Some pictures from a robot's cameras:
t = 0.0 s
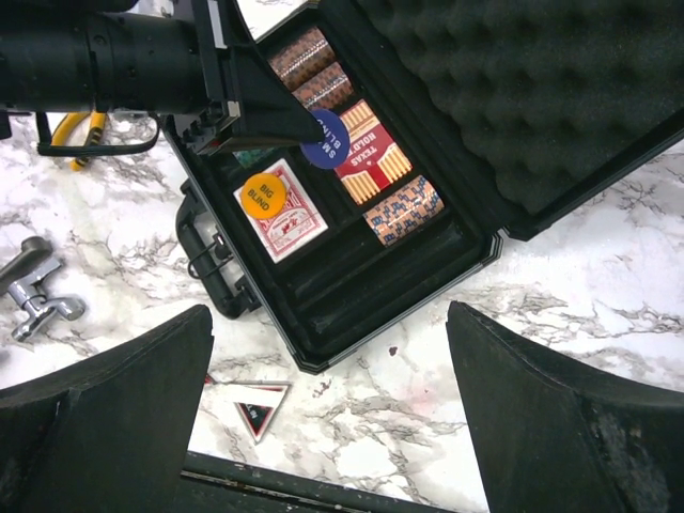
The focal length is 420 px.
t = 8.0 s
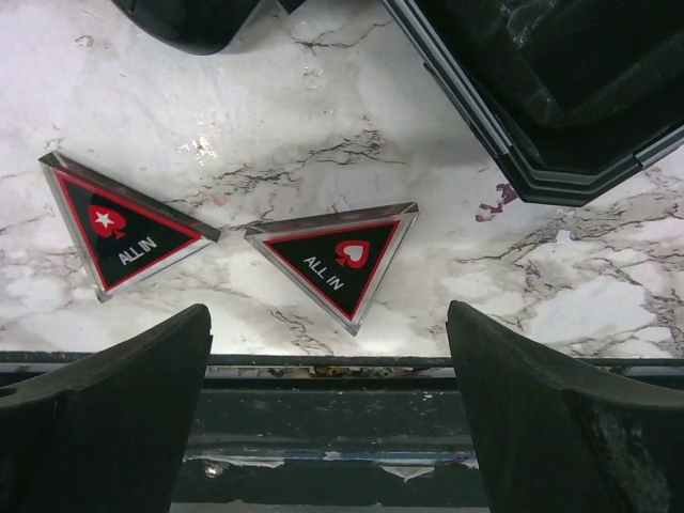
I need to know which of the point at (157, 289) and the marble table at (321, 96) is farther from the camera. The point at (157, 289) is more distant.
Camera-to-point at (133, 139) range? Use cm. Around 15.8 cm.
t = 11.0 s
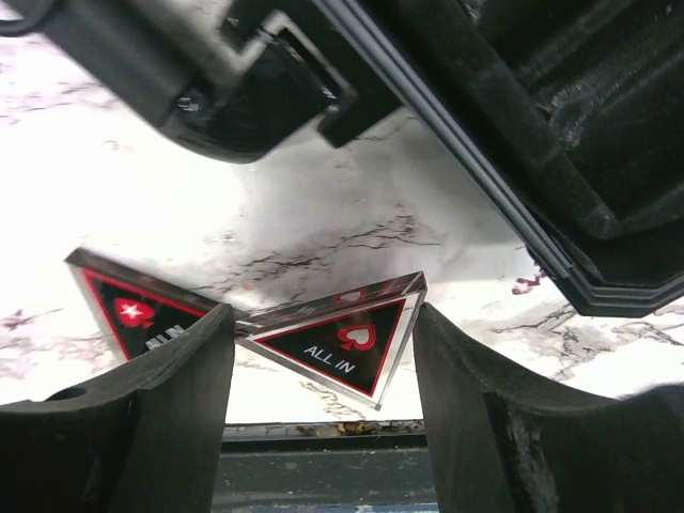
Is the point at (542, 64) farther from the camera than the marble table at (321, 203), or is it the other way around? The marble table at (321, 203) is the farther one.
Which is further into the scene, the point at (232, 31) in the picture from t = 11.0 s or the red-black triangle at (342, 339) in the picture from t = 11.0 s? the red-black triangle at (342, 339) in the picture from t = 11.0 s
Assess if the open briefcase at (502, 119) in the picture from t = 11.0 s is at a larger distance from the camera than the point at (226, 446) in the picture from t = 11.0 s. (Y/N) N.
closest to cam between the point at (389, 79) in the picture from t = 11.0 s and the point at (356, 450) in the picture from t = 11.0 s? The nearer one is the point at (389, 79) in the picture from t = 11.0 s.
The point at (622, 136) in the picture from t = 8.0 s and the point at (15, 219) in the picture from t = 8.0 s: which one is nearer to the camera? Closer: the point at (622, 136) in the picture from t = 8.0 s
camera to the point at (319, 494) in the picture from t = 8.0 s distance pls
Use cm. About 29.5 cm.
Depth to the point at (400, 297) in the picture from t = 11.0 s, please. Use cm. 13.8 cm from the camera.
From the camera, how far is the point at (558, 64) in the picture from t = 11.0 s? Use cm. The point at (558, 64) in the picture from t = 11.0 s sits about 9.5 cm away.
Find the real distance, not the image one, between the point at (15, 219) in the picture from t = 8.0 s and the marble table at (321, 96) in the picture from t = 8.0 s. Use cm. 14.4 cm or so.
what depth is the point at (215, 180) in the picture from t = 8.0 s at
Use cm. The point at (215, 180) in the picture from t = 8.0 s sits about 16.6 cm away.
